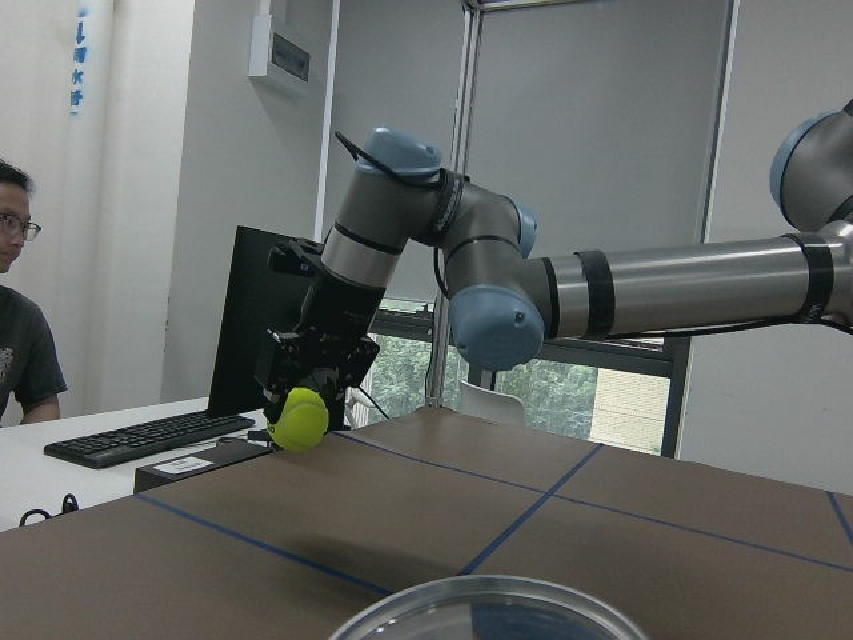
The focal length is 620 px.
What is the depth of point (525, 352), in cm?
53.3
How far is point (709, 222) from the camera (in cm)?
222.7
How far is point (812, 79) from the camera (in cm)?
209.5
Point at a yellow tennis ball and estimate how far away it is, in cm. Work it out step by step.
Pixel: (300, 427)
Edges: (283, 448), (319, 395)
Size in the image = sqrt((319 - 283)^2 + (448 - 395)^2) = 64 px
True size: about 6.8 cm
Distance = focal length * true size / size in the image = 620 * 6.8 / 64 = 65.9 cm
